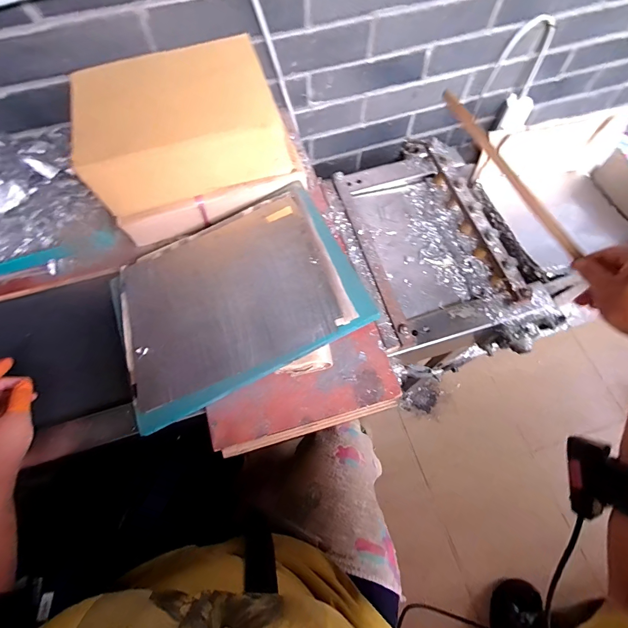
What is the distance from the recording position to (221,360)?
1.304 ft

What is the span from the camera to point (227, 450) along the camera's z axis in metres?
0.400

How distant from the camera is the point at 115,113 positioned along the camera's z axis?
0.459 metres

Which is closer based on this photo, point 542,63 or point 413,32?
point 413,32

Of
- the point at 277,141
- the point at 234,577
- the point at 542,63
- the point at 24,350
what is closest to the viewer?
the point at 234,577

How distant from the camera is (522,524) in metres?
0.799

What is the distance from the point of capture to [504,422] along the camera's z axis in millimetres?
901

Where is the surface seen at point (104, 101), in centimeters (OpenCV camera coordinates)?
(-27.5, -27.9, 45.0)

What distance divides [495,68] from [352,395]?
0.703 m

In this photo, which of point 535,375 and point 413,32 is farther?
point 535,375

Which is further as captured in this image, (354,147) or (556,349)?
(556,349)

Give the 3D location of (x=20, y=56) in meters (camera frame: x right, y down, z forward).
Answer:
(-0.387, -0.340, 0.452)

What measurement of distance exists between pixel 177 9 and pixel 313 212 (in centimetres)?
33.9

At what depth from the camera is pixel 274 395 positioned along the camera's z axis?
41.7cm

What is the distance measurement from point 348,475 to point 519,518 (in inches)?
23.48

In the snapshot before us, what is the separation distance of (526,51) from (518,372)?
809mm

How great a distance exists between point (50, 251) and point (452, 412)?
3.154 ft

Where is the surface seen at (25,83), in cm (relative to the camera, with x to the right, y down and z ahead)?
(-40.9, -32.7, 48.7)

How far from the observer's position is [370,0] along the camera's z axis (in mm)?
523

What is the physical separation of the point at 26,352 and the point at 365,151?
748 millimetres

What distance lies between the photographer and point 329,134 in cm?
71.9

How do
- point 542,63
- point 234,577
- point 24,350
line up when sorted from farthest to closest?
1. point 542,63
2. point 24,350
3. point 234,577

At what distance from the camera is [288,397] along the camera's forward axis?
0.418 m
